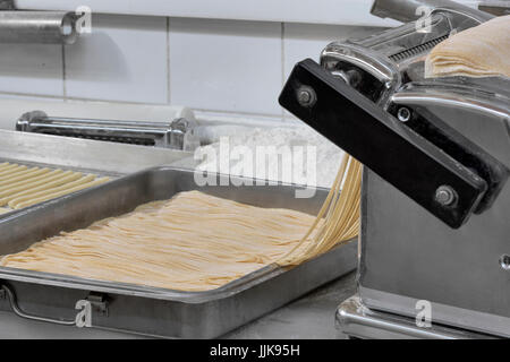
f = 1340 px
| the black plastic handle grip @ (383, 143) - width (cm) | 3.7 |
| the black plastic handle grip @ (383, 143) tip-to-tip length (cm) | 15.1 |
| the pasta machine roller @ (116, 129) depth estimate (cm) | 142.7 |
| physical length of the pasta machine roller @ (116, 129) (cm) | 19.3 |
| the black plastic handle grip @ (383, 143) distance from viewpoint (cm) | 89.5 |
